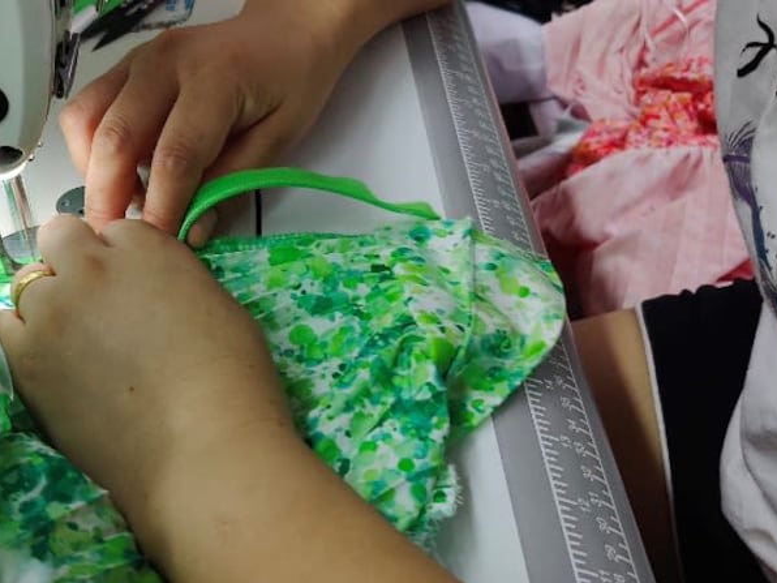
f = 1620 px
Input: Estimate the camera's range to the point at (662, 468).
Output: It's 81.5 centimetres away.
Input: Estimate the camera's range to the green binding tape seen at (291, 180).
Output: It's 69.3 centimetres away.
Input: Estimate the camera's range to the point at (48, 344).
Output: It's 62.7 centimetres away.
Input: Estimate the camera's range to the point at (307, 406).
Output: It's 61.9 centimetres away.
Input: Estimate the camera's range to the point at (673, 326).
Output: It's 84.4 centimetres away.
